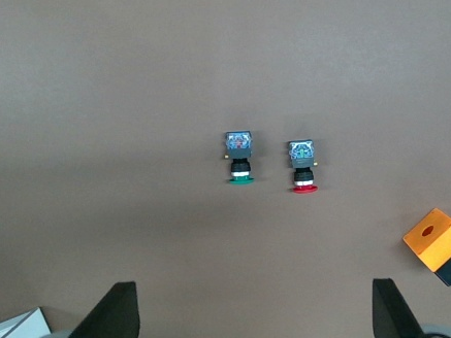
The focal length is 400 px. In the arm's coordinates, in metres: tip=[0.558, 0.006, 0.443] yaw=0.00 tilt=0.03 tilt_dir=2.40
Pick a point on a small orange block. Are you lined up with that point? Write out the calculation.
Small orange block: at (439, 237)
Where the gripper would land: (278, 152)
Offset right in the image ≈ 0.219 m
Offset up in the image ≈ -0.111 m
Image right, in the arm's axes = (cos(yaw), sin(yaw)) = (cos(0.00), sin(0.00)) = (1.000, 0.000)
Image up, in the arm's axes = (-sin(yaw), cos(yaw)) = (0.000, 1.000)
Move = offset right × image right + offset up × image up = 0.219 × (1.000, 0.000) + (-0.111) × (0.000, 1.000) = (0.219, -0.111) m
Target = tip + move = (0.558, 0.006) + (0.219, -0.111) = (0.777, -0.105) m
Length of the move = √(0.219² + (-0.111)²) = 0.246 m
Lined up (within 0.02 m)? 0.246 ≥ 0.02, so no
